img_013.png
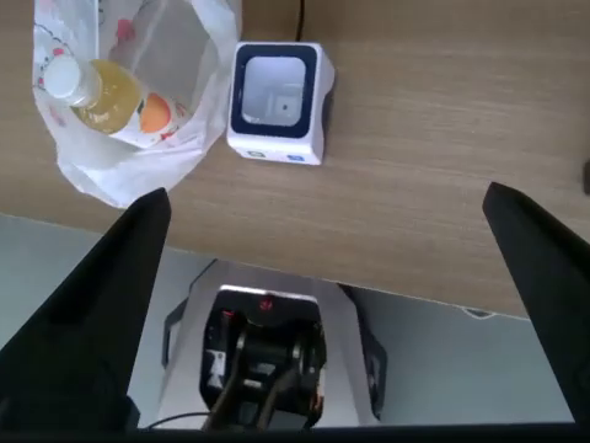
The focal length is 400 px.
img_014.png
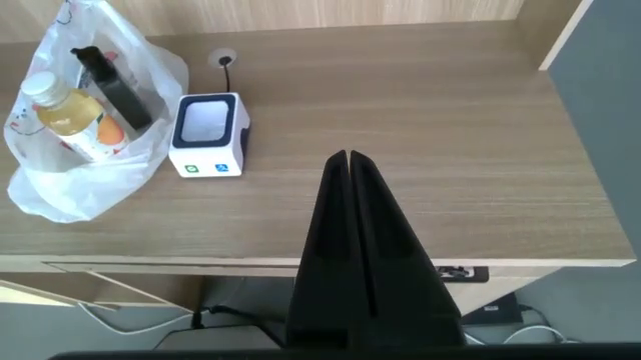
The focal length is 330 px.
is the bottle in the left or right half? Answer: left
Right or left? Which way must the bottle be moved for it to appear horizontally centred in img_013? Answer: right
